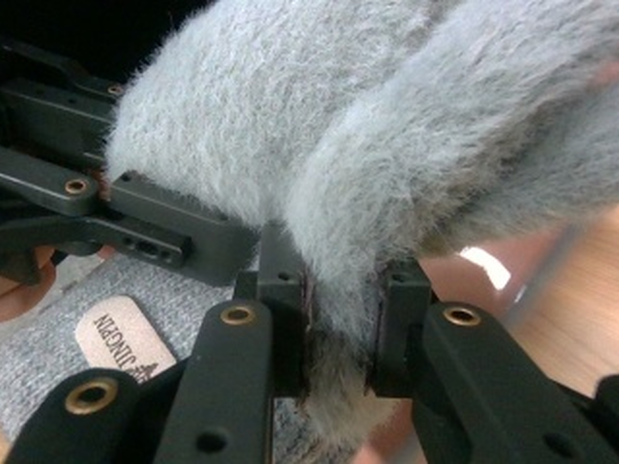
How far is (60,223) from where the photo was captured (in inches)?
4.38

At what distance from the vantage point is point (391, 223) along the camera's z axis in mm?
82

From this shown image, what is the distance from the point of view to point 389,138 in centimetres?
8.0

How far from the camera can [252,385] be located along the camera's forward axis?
5.5 cm

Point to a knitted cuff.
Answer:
(57,356)

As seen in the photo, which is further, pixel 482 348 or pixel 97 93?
pixel 97 93

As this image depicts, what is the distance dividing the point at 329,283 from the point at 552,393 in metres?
0.041

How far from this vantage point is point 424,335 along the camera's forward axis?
75 millimetres

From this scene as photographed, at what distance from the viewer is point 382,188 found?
8.1 cm

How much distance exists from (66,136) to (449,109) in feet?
0.400

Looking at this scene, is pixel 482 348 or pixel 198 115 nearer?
pixel 482 348

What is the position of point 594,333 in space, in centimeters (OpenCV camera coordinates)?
(14.2, 5.1, 21.7)

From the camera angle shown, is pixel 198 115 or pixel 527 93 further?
pixel 198 115

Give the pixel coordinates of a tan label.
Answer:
(115, 343)

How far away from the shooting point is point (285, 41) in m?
0.112

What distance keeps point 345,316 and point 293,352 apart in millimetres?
13

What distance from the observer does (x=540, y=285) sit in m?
0.237

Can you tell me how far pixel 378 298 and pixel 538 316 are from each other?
18.4 centimetres

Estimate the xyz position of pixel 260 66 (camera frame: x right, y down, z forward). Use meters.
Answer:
(-0.013, -0.045, 0.113)
